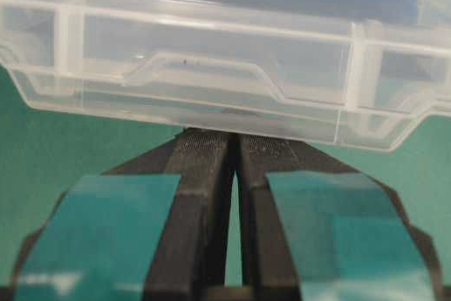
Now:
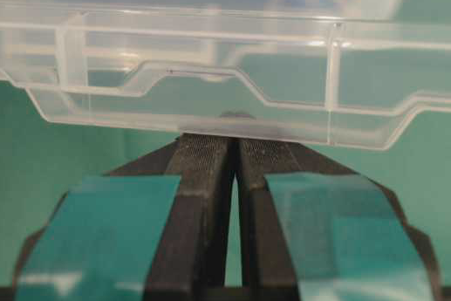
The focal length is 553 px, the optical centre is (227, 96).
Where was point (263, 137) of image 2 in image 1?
moved
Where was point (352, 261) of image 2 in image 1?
on the gripper
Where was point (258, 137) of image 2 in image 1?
moved
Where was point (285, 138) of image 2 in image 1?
moved
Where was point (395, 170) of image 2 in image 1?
out of view
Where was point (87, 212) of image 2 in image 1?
on the gripper
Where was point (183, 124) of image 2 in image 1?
moved
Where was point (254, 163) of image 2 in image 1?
on the gripper
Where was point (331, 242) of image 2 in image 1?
on the gripper
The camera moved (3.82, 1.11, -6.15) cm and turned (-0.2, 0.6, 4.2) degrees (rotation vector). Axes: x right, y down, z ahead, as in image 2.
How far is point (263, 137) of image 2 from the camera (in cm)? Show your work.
Match in image 1: it moved, so can't triangulate
Estimated depth ≈ 12.0 cm
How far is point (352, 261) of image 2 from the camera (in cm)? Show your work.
Match in image 1: it moves with the camera, so can't triangulate
Estimated depth ≈ 6.7 cm
